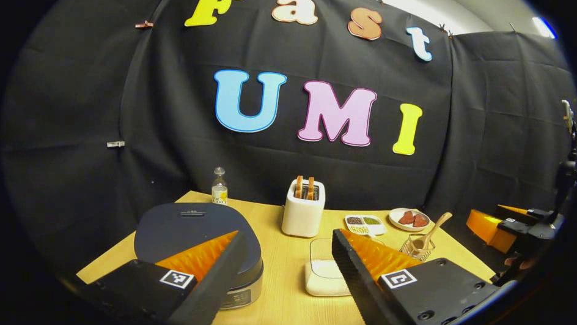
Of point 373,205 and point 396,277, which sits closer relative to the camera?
point 396,277

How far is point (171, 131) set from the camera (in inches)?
30.82

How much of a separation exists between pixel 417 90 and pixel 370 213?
76.9 cm

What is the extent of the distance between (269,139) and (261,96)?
0.739ft

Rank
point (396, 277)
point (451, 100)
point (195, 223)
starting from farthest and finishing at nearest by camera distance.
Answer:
point (451, 100)
point (195, 223)
point (396, 277)

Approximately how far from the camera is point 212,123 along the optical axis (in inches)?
32.76

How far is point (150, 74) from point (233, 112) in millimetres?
535

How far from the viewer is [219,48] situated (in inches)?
29.14

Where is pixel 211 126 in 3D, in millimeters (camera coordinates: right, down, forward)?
(-356, -181, 834)

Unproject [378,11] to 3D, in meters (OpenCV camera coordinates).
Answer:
(0.521, -0.948, 0.695)

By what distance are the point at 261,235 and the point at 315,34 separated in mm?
1003

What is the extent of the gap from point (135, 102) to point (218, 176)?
0.64 m

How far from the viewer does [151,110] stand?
766mm

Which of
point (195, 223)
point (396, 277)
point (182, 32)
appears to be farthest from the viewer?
point (182, 32)

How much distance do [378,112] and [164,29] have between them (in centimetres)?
125.1

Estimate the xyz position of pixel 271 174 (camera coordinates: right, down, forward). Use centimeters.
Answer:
(-8.0, 6.5, 89.9)

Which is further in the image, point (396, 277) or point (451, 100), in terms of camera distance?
point (451, 100)

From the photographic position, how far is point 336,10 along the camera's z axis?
703 millimetres

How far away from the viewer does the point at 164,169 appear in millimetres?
821

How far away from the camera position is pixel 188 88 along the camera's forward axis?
2.529 feet

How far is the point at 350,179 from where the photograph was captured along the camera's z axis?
3.017 feet

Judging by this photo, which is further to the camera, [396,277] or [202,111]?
[202,111]

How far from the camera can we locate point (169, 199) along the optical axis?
2.801 ft
